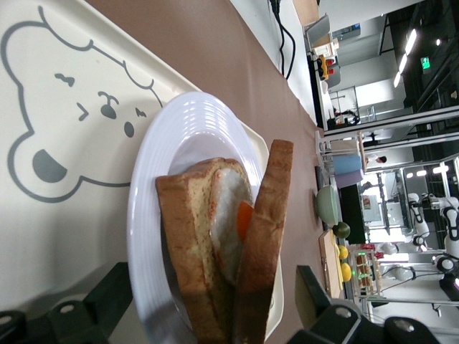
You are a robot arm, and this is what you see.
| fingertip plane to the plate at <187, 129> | 3 cm. |
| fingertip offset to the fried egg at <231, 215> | 1 cm right, 3 cm up, 3 cm forward. |
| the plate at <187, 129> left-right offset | 2 cm left. |
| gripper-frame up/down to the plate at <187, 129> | 9 cm up. |
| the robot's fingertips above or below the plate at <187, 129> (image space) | Below. |
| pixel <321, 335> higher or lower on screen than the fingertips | Lower. |
